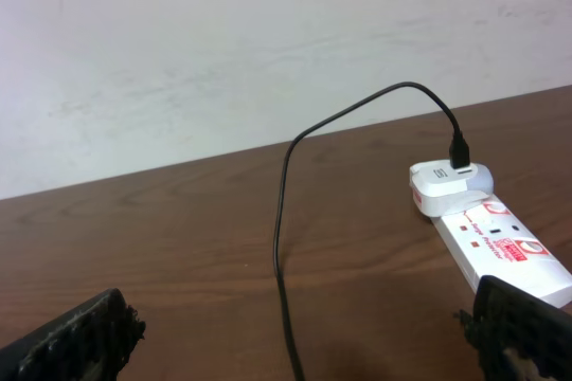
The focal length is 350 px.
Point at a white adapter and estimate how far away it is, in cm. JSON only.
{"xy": [450, 189], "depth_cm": 31.5}
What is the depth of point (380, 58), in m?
0.546
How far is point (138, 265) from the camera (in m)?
0.409
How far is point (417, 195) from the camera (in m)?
0.336
